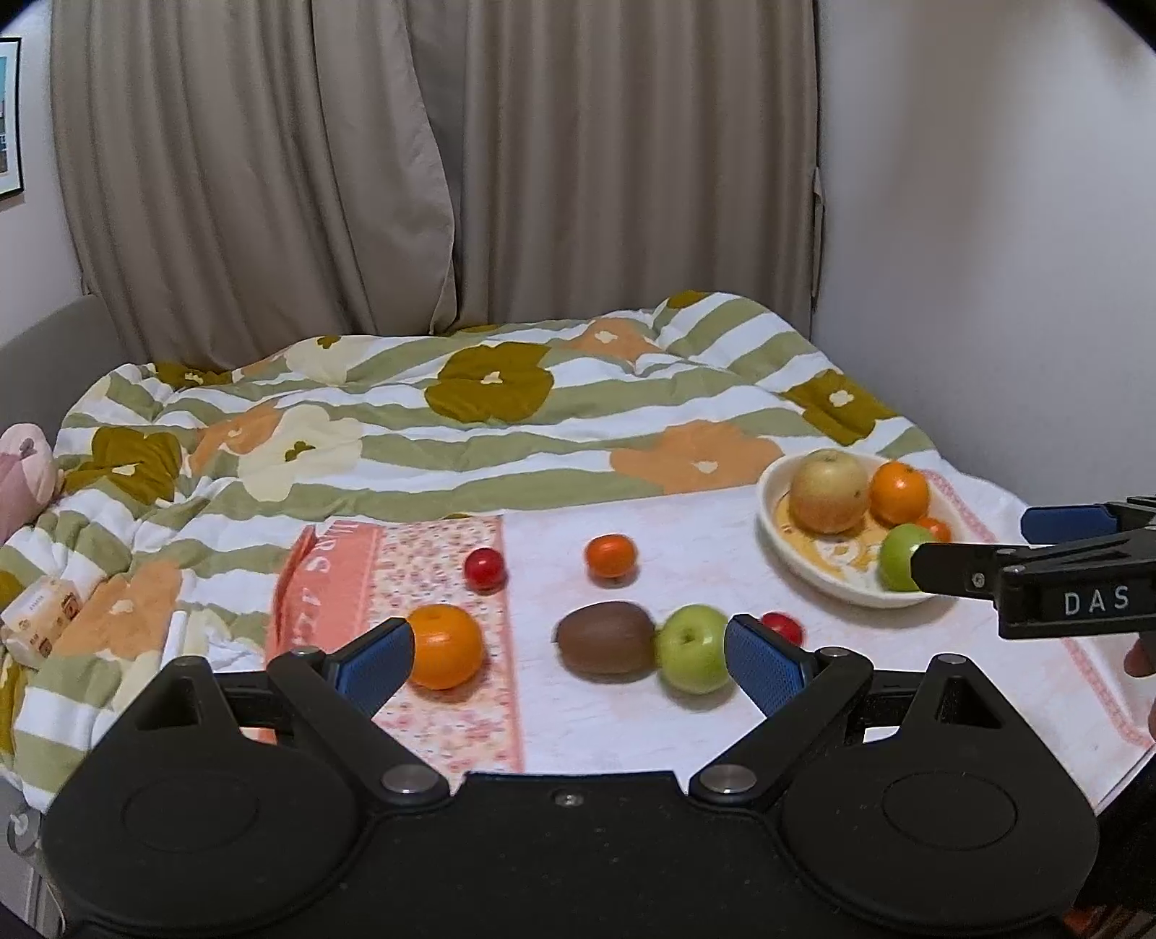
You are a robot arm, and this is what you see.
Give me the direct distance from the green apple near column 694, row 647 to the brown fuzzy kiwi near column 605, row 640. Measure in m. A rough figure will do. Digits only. 0.06
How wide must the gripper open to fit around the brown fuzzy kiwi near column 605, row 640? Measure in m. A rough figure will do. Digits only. 0.06
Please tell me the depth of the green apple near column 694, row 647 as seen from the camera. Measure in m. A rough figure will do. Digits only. 0.30
